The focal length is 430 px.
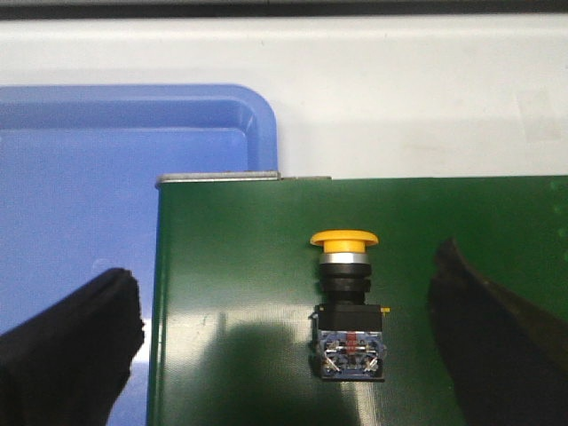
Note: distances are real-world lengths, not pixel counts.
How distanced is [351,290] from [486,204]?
11.2 cm

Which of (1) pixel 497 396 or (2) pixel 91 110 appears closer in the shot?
(1) pixel 497 396

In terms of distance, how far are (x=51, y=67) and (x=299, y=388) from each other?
0.329 m

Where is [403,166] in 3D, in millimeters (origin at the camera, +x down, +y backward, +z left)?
(-22, -354, -96)

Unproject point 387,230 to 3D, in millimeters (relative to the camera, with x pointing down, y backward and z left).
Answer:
(23, -271, -64)

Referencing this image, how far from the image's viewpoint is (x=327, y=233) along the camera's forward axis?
0.809ft

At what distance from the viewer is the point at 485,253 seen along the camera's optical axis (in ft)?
0.878

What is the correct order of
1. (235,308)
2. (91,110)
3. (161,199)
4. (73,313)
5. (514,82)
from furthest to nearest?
(514,82) → (91,110) → (161,199) → (235,308) → (73,313)

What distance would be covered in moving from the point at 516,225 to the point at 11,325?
13.69 inches

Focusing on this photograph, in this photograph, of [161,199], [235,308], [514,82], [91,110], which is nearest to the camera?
[235,308]

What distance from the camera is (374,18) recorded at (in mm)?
404

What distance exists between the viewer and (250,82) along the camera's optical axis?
0.379 metres

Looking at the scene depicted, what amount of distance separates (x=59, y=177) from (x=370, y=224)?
0.245m

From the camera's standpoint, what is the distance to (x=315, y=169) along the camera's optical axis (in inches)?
13.78

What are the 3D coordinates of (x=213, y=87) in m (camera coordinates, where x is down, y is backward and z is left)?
(-0.083, -0.342, 0.056)

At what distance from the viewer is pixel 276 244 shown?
26.7 cm

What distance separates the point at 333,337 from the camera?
0.721 ft

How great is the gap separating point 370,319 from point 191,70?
0.265 metres

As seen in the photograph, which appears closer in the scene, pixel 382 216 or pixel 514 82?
pixel 382 216

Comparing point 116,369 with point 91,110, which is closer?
point 116,369

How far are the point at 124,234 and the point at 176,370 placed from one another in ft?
0.417

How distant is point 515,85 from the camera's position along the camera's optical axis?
385 mm

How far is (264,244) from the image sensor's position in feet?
0.876
